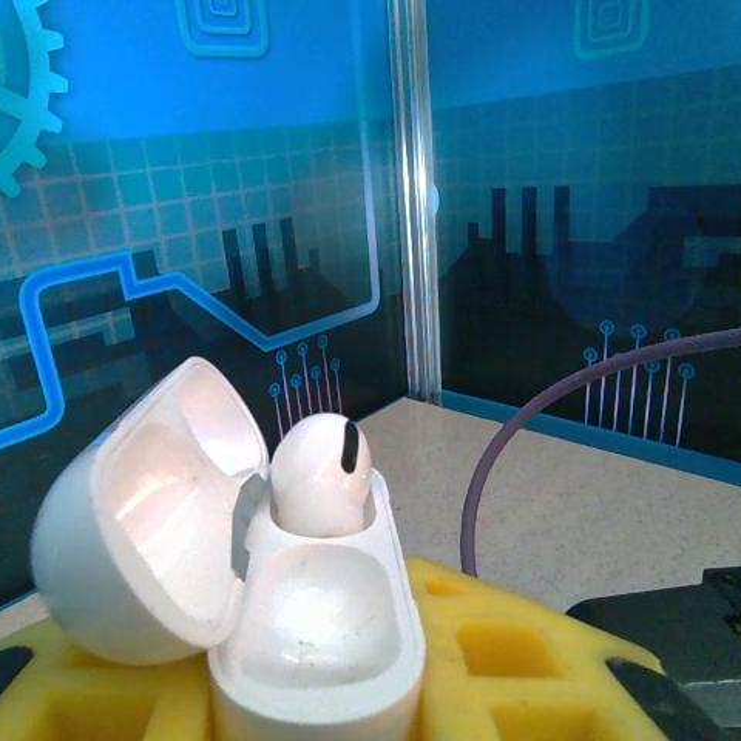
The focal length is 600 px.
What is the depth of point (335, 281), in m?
0.817
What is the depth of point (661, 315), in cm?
68.3
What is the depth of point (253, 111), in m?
0.685
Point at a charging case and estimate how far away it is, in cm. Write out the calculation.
Position in the image: (162, 559)
Edges: (77, 457), (419, 687)
Apparent span = sqrt((419 - 77)**2 + (687 - 457)**2) = 412 px
Actual span ~ 3.7 cm
Depth = focal length * actual span / apparent span = 600 * 3.7 / 412 = 5.4 cm
